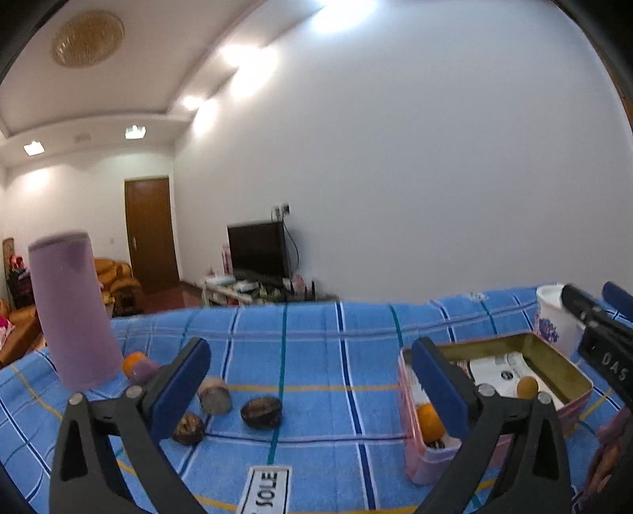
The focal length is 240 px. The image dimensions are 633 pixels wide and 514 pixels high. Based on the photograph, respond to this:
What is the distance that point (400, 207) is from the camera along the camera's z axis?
1232 mm

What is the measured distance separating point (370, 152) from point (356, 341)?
1.288 m

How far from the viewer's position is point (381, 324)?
1.043ft

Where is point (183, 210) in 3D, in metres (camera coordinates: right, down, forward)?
(-2.073, -0.982, 3.523)

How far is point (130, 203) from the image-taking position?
3.284 m

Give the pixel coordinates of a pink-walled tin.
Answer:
(575, 409)

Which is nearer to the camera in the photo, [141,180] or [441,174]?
[441,174]

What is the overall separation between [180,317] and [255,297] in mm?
1357

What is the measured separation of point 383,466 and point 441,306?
0.250 m

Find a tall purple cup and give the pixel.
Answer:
[73,312]

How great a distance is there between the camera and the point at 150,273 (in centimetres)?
365.7

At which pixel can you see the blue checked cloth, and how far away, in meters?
(316, 356), 0.300 meters

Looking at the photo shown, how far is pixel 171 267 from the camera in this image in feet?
13.031

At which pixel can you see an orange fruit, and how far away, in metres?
[429, 422], 0.153 metres

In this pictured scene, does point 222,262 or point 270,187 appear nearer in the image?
point 270,187

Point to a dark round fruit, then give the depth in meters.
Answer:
(261, 412), 0.197 meters

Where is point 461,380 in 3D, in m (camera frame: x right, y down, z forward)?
(0.055, 0.040, 0.069)

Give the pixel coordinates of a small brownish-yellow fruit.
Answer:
(527, 387)

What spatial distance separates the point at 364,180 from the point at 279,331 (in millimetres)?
1246

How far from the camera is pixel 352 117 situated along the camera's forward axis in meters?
1.288

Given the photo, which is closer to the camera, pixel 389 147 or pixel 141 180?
pixel 389 147

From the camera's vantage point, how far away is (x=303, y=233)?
1.761 m

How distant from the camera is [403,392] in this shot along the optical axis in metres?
0.200
